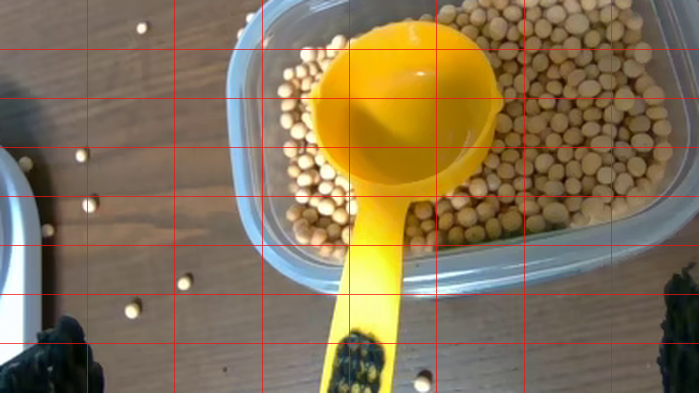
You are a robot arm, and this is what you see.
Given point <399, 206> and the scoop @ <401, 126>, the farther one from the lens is the scoop @ <401, 126>.
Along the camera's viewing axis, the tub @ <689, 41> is 6.6 inches out.
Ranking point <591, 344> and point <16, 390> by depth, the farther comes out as point <591, 344>.
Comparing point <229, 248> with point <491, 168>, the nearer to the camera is point <491, 168>.
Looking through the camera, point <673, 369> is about 3.5 inches away.
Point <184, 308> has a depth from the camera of 11.2 inches.
